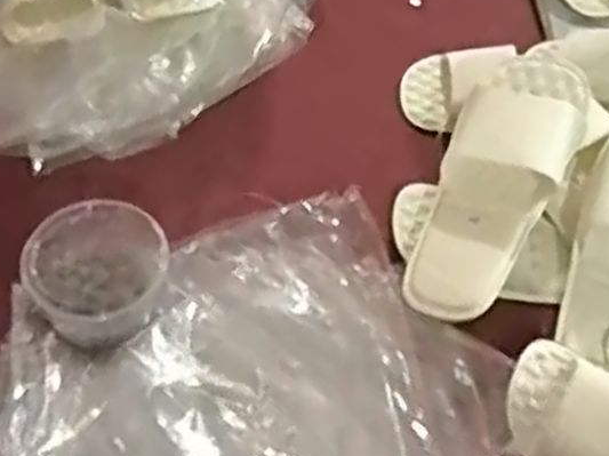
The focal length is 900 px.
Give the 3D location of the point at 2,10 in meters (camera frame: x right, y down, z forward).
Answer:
(-0.316, -0.227, 0.926)

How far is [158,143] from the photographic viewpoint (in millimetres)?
841

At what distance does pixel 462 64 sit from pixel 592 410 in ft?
1.173

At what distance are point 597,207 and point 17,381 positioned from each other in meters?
0.508

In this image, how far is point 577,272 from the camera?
0.809 meters

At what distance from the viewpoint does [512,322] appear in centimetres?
80.9

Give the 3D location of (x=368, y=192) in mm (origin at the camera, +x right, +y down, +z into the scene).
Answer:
(61, -35, 857)

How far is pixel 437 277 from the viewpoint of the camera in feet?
2.604

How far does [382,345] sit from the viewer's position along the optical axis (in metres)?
0.774

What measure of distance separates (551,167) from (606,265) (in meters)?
0.100

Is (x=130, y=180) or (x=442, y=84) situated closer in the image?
(x=130, y=180)

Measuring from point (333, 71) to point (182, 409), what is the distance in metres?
0.372

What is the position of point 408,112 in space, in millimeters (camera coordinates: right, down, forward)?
(107, -119, 917)

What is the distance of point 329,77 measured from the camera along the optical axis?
90.7 cm

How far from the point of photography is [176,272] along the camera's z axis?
817 mm

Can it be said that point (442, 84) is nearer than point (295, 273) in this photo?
No

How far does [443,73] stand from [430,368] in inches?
12.81

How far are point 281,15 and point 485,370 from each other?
397 millimetres

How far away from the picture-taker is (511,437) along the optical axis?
737 millimetres

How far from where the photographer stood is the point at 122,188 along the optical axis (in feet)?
2.731

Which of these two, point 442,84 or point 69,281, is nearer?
point 69,281
